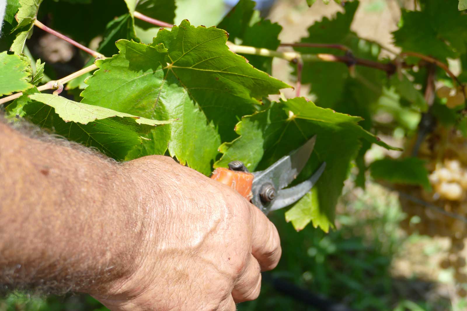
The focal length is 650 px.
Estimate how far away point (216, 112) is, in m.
0.53
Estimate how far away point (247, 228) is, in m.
0.48
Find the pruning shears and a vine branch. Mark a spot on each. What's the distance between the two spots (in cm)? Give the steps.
Pruning shears: at (272, 179), depth ~ 54.4 cm
Vine branch: at (313, 58), depth ~ 59.6 cm
Difference in the image plane ~ 11.7 cm
Depth difference = 59.6 - 54.4 = 5.2 cm
Total distance = sqrt(difference in the image plane**2 + depth difference**2) = sqrt(11.7**2 + 5.2**2) = 12.8 cm
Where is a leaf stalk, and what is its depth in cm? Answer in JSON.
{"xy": [69, 40], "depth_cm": 49.8}
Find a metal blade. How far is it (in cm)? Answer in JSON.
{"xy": [286, 167], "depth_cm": 55.1}
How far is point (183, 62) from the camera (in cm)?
50.4
